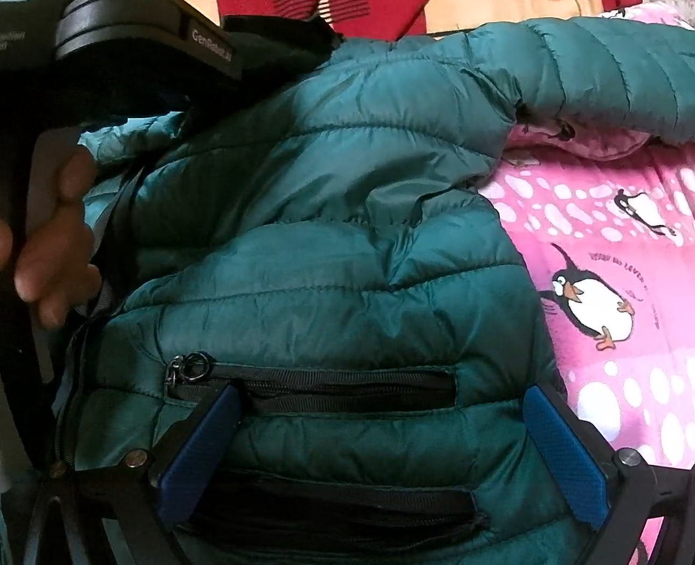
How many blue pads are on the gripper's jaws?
Two
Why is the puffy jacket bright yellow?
It isn't yellow; it's dark teal green
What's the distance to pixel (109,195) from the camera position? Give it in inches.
6.9
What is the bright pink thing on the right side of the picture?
Fabric with cartoon penguins and white spots
